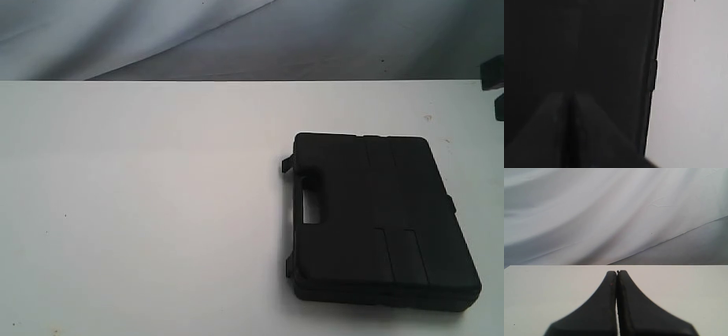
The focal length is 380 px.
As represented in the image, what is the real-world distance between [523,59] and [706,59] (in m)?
0.176

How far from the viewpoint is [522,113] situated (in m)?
0.316

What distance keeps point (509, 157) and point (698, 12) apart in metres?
0.341

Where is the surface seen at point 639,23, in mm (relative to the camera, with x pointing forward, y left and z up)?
(332, -21, 53)

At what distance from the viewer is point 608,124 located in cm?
9.4

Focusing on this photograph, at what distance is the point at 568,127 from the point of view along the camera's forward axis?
10.4 centimetres

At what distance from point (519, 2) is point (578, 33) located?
0.063m

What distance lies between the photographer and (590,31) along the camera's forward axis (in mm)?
330

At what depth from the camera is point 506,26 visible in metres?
0.330

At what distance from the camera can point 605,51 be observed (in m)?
0.326

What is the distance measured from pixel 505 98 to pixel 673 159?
0.533ft

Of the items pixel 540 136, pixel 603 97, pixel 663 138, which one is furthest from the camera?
pixel 663 138

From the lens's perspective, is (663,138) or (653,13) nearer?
(653,13)

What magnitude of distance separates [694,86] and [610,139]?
30.0 centimetres

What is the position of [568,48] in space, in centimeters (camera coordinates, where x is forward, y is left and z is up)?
(32.7, 4.1, 3.0)

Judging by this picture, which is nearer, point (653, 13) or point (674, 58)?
point (653, 13)

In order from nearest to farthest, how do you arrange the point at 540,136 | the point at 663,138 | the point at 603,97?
1. the point at 540,136
2. the point at 603,97
3. the point at 663,138

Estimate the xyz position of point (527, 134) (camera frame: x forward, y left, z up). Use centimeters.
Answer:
(8.8, 2.1, -1.2)

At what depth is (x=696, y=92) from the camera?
0.377m

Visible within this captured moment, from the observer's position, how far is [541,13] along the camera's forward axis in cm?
33.2

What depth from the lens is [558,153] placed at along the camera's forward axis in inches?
3.22

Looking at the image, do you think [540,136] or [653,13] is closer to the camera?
[540,136]

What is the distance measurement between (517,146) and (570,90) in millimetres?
237
